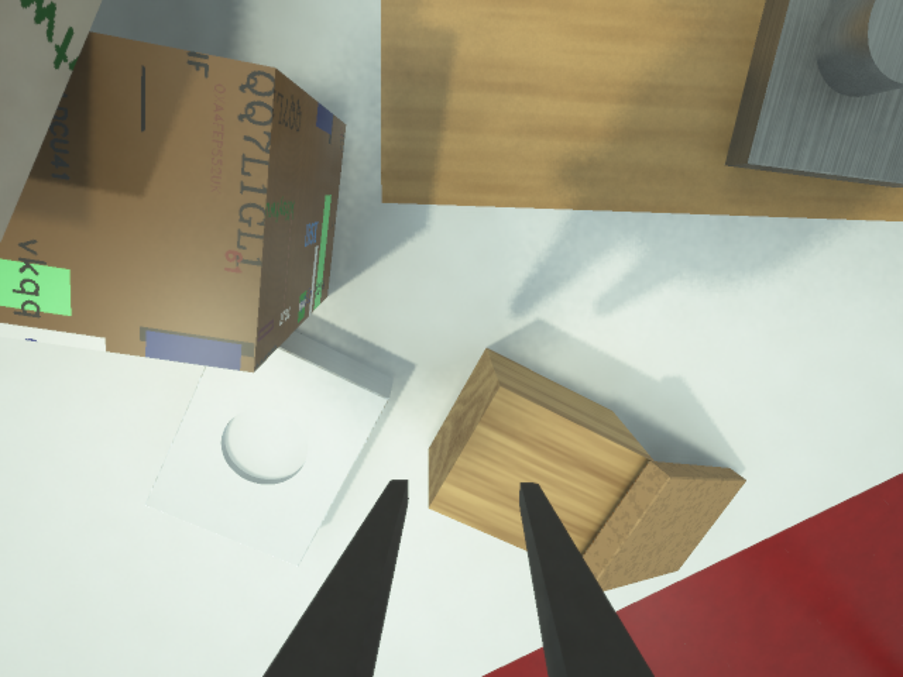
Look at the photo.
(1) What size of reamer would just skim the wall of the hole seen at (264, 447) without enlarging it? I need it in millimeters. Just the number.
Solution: 28
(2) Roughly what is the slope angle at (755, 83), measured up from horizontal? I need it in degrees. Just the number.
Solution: 90
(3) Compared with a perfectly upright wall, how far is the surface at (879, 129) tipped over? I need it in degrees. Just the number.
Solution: 90
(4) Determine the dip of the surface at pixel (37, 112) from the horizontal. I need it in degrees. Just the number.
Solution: 90
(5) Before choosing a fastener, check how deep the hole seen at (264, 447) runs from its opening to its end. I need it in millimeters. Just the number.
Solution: 3
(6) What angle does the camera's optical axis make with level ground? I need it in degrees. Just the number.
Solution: 74
